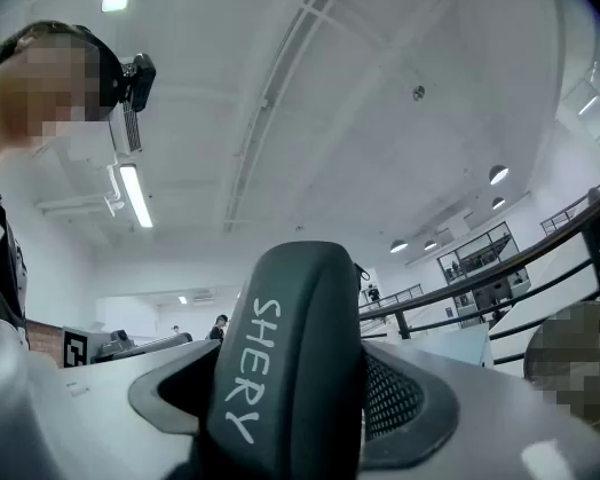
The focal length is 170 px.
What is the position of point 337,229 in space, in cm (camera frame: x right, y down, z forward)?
(124.2, -34.9, 576.0)

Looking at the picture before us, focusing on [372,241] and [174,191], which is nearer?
[174,191]

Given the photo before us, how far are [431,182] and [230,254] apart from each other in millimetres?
5978

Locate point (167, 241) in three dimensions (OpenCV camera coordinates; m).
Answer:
(-2.916, -0.024, 3.233)

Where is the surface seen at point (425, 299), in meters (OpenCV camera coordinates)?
(0.923, 0.414, 1.083)

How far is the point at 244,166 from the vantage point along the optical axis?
2756mm

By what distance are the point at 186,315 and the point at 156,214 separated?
553.2 centimetres

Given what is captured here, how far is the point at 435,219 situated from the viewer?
6321 millimetres

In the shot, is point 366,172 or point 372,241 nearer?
point 366,172

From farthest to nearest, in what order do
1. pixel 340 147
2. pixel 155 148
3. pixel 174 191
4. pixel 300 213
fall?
pixel 300 213
pixel 340 147
pixel 174 191
pixel 155 148

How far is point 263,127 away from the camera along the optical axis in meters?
2.283

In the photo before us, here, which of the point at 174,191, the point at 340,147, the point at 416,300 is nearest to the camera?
the point at 416,300

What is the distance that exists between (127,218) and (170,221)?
0.879 m

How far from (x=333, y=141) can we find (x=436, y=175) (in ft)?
11.864

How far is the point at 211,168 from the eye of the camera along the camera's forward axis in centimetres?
252.7

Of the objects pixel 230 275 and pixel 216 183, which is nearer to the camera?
pixel 216 183

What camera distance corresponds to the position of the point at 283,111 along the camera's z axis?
2.221m

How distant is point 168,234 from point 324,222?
419.3cm

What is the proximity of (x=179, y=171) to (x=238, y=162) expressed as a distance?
3.203ft

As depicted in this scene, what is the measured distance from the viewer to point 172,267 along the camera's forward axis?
122.68 inches

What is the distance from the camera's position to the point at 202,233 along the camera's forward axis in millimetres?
3687

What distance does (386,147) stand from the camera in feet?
10.758

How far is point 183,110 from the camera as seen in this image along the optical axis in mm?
1650
